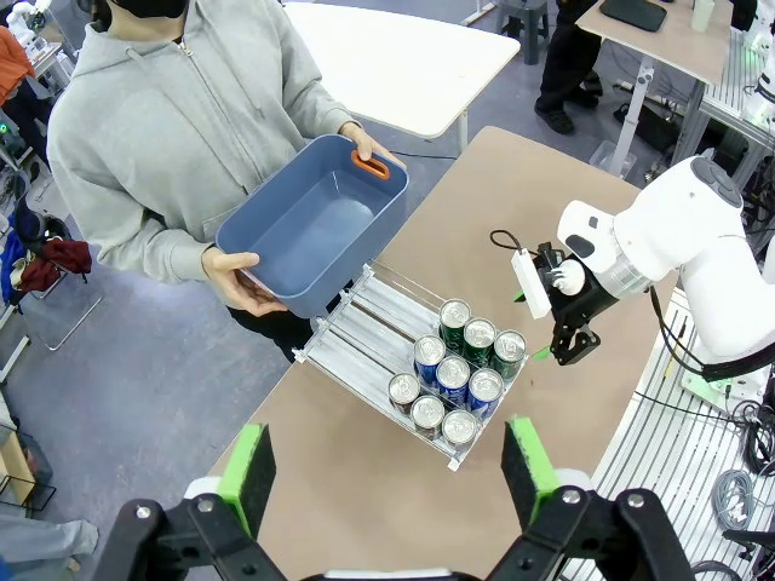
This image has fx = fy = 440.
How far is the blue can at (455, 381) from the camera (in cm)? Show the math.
Physical span ~ 4.6 cm
Endpoints: (437, 381), (468, 381)
Span in the image = 468 - 437 = 31 px
Distance from the camera = focal length * physical span / span in the image = 440 * 4.6 / 31 = 65.3 cm
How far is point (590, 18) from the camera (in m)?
1.321
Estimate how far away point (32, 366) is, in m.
1.991
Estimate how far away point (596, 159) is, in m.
2.048
